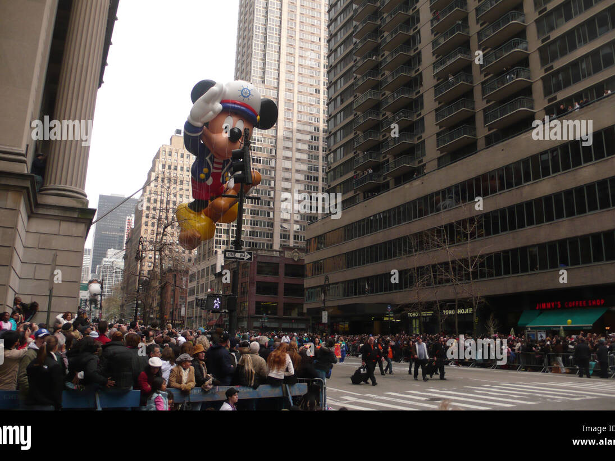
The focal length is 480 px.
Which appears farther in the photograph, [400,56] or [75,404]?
[400,56]

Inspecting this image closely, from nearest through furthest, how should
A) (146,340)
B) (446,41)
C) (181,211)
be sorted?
1. (146,340)
2. (181,211)
3. (446,41)

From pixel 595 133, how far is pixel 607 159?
217 cm

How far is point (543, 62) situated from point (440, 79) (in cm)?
1366

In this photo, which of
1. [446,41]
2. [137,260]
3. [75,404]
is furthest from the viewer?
[446,41]

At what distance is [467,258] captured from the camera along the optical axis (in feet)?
139

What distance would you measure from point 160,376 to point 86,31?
14.9 metres

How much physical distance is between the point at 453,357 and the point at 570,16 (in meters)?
28.5

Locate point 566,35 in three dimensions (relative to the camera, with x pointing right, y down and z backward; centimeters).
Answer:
(2074, -1562, -3790)

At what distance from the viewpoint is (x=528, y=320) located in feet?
119

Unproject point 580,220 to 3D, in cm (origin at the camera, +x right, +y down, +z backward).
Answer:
(1890, -66, -3282)

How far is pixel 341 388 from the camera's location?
17866 millimetres

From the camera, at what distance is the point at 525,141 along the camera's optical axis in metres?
37.6

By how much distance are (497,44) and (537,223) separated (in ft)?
62.9

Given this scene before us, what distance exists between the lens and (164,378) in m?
8.74

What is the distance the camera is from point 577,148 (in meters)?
33.7

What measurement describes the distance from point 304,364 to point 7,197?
8971 millimetres

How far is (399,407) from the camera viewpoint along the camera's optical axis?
13044mm

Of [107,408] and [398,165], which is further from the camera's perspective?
[398,165]

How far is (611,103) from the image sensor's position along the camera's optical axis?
31502 mm

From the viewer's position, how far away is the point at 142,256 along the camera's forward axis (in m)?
38.8

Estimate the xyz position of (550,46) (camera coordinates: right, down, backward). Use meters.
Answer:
(20.17, -15.28, -39.35)
